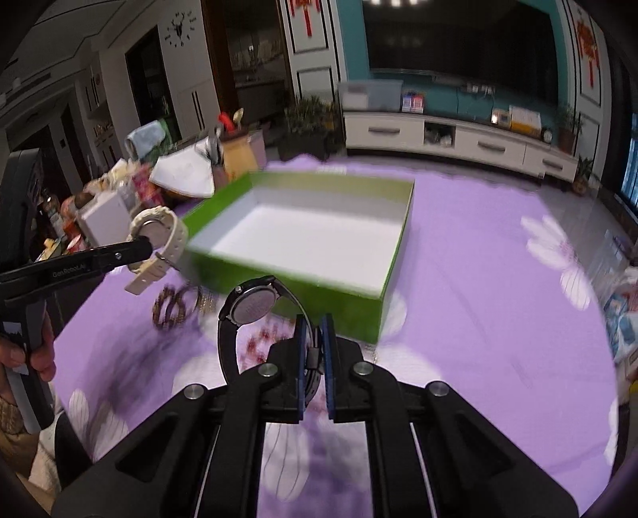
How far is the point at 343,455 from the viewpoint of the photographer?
141 millimetres

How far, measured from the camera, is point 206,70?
73.52 inches

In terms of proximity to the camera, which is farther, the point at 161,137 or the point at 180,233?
the point at 161,137

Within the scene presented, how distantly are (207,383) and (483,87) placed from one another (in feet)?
7.511

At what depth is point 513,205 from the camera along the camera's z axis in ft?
1.184

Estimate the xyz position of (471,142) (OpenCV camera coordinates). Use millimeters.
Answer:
(1129, -845, 1370)

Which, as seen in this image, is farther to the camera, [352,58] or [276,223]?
[352,58]

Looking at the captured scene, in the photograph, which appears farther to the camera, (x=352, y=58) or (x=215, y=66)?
(x=215, y=66)

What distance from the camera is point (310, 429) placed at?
16.1 centimetres

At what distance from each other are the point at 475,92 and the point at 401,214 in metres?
1.953

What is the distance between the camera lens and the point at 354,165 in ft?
1.787

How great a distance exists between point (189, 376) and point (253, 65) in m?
4.536

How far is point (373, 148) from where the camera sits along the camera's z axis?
171.3 centimetres

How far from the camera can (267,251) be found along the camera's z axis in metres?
0.335

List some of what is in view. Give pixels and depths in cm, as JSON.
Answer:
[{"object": "lilac flowered tablecloth", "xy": [478, 299], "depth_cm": 22.8}, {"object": "round pale dial", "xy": [251, 307], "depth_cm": 13.0}]

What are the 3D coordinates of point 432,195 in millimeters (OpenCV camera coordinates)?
(217, -118, 407)

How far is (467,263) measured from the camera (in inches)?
10.65

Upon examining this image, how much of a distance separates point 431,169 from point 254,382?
6.016ft
